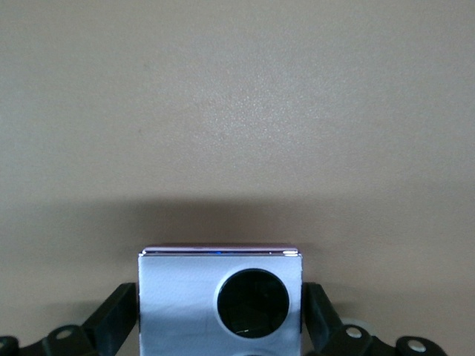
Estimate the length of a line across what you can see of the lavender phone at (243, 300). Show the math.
True size ≈ 7.2 cm
Endpoints: (139, 300), (300, 300)
Apparent size = 300 - 139 = 161 px
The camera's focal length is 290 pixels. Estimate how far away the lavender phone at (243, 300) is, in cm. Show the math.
Depth = focal length · true size / apparent size = 290 · 7.2 / 161 = 13.0 cm
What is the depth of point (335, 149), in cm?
14.1
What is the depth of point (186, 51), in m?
0.137
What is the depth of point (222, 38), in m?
0.137
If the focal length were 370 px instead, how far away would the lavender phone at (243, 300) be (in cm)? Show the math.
Depth = focal length · true size / apparent size = 370 · 7.2 / 161 = 16.5 cm
